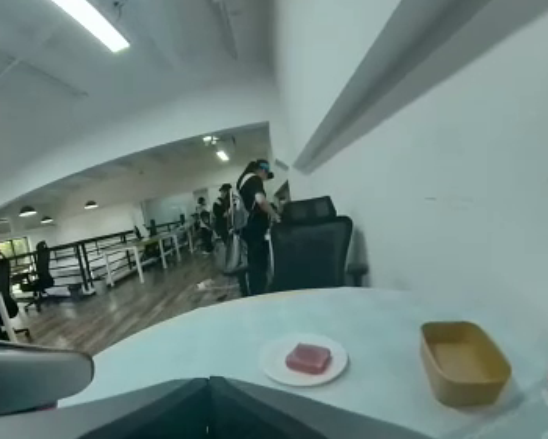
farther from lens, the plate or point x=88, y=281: Point x=88, y=281
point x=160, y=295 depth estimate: 3.0 m
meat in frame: Yes
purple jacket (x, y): Not visible
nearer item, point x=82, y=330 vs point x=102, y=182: Point x=82, y=330
